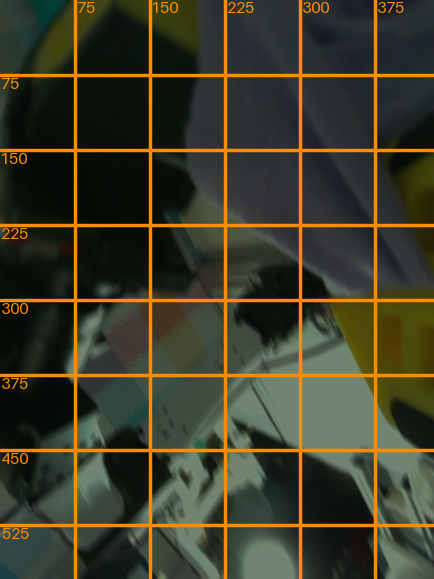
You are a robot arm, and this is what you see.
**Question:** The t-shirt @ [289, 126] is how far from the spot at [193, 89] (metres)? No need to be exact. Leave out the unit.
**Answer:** 0.05

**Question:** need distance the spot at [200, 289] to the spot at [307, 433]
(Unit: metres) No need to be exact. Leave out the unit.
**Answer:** 0.46

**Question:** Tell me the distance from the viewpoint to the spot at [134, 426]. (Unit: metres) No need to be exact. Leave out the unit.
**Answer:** 0.72

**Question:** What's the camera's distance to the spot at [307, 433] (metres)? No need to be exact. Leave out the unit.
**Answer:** 0.89

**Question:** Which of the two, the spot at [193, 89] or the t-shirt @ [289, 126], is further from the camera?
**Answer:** spot at [193, 89]

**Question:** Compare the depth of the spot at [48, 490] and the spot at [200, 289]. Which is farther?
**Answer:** spot at [200, 289]

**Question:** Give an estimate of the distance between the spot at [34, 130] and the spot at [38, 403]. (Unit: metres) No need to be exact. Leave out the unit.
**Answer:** 0.14

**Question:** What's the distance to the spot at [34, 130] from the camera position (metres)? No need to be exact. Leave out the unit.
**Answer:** 0.11

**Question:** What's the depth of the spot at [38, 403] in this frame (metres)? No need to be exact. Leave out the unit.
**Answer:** 0.19

